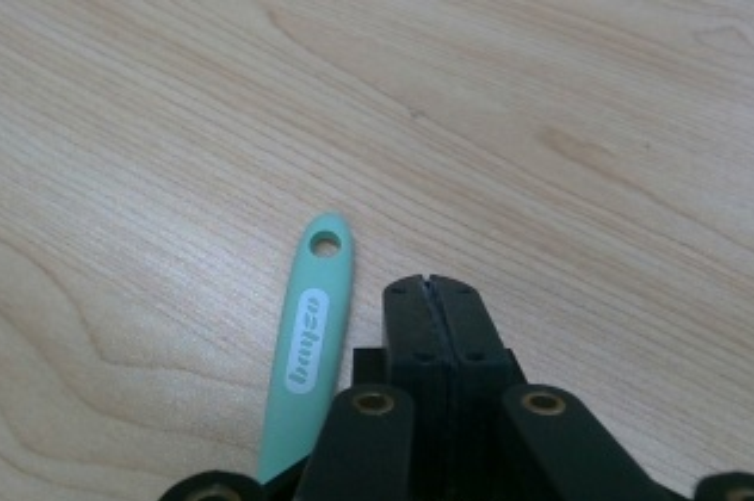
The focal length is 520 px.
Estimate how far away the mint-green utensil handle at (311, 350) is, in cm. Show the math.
True size ≈ 1.4 cm
Edge pixels: (278, 345), (339, 355)
Apparent size = sqrt((339 - 278)^2 + (355 - 345)^2) = 62 px
Depth = focal length * true size / apparent size = 520 * 1.4 / 62 = 11.7 cm
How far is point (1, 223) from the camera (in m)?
0.134
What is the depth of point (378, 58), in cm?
15.2
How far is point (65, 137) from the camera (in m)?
0.143
